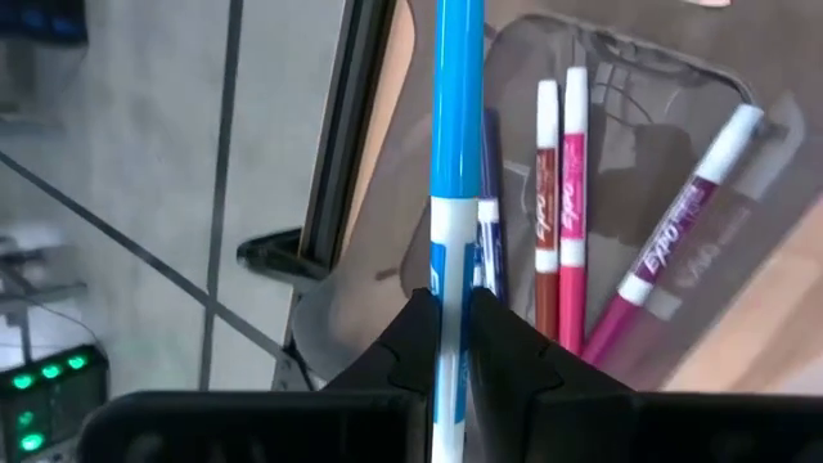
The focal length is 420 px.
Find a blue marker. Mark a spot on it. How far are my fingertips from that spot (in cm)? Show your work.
Where the fingertips would meet: at (453, 308), depth ≈ 11.0 cm
Blue marker: at (458, 57), depth ≈ 8.9 cm
Forward = object depth - fingertip depth = 8.9 - 11.0 = -2.1 cm
Right of the fingertips ≈ -0.1 cm
Down from the fingertips ≈ -5.7 cm
Distance = √(forward² + right² + down²) = √((-2.1)² + (-0.1)² + (-5.7)²) = 6.1 cm
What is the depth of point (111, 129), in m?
1.991
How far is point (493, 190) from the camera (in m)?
0.214
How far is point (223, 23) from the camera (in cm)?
149.1
